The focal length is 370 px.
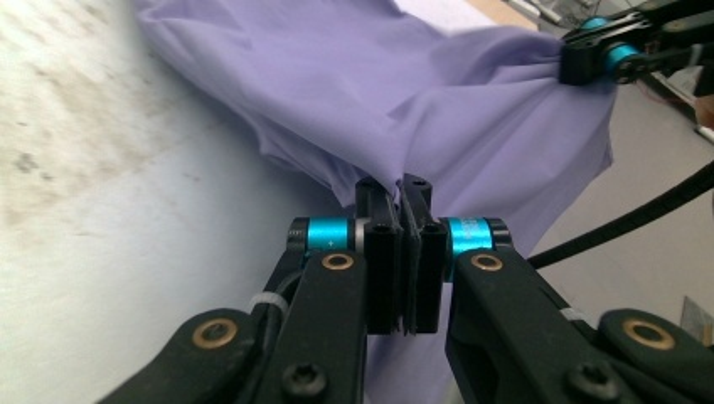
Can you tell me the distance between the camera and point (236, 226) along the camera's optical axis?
0.511 ft

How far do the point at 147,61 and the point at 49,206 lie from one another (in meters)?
0.093

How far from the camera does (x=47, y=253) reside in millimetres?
127

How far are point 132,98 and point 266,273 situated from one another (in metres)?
0.109

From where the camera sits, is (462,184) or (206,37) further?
(206,37)

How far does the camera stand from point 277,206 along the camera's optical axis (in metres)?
0.168

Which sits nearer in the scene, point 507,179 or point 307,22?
point 507,179

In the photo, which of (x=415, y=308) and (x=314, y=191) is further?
(x=314, y=191)

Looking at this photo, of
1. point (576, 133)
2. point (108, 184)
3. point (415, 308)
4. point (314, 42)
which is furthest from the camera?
point (314, 42)

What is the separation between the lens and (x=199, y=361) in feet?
0.169

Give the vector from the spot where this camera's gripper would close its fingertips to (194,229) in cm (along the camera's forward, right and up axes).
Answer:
(3.6, -7.6, -0.4)

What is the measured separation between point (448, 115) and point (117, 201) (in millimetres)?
136

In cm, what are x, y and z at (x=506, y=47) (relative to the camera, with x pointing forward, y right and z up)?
(19.1, 7.8, 8.1)

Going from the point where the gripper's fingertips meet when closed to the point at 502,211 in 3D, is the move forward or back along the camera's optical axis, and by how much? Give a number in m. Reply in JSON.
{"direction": "forward", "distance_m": 0.024}

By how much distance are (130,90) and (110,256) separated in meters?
0.088

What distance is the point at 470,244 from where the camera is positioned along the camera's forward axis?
83 mm

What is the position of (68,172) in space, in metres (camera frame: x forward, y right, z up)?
(0.145, -0.115, 0.012)

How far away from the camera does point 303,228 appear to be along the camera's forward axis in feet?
0.282

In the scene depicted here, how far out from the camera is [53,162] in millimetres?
145

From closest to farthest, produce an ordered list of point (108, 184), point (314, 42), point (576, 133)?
point (108, 184)
point (576, 133)
point (314, 42)

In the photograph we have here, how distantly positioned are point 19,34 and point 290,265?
19.8 cm

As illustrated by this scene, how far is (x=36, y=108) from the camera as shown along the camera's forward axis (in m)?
0.155

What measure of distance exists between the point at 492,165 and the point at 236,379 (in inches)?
4.73

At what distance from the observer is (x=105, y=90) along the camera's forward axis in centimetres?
17.2

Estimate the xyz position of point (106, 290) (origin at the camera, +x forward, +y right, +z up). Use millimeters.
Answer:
(127, -88, -31)

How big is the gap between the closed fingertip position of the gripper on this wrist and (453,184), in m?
0.034

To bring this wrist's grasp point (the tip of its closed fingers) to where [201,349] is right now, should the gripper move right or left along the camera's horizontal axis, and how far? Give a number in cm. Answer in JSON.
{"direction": "left", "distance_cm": 3.2}
